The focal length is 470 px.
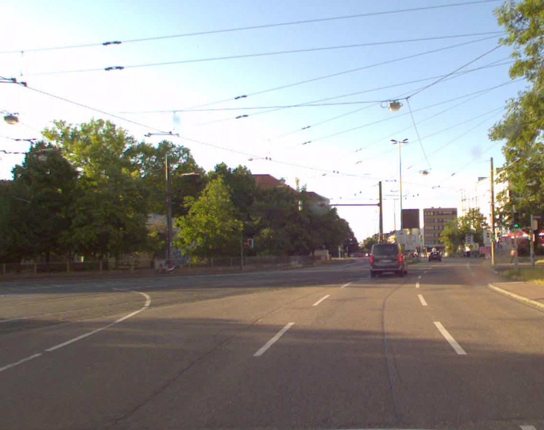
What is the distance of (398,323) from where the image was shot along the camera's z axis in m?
8.90

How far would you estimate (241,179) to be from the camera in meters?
77.9

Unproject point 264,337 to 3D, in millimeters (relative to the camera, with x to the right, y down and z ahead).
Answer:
(-63, 2112, 8150)

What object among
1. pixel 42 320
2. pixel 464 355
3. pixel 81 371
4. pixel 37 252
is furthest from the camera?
pixel 37 252

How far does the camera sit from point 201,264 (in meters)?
46.4

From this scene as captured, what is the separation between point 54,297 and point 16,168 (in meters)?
29.7

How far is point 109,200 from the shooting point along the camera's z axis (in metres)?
44.2

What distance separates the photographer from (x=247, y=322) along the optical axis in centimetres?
991

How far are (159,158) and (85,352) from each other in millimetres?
77207

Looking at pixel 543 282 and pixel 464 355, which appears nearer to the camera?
pixel 464 355

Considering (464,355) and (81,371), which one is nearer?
(464,355)

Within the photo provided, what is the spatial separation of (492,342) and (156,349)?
17.3ft

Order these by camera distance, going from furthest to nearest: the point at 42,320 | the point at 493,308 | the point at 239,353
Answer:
the point at 42,320 → the point at 493,308 → the point at 239,353

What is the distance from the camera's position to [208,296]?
1642 centimetres

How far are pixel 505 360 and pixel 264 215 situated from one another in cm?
5691

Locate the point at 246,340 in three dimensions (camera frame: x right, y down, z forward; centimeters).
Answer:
(-36, 210, 796)

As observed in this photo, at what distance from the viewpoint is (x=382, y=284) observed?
1859 cm

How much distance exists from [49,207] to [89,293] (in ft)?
88.9

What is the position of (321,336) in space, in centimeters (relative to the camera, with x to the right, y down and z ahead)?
(91, 211, 810)

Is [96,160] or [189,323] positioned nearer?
[189,323]

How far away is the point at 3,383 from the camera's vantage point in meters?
6.19

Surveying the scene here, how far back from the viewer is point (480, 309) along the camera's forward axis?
1046cm

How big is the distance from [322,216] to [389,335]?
67395mm
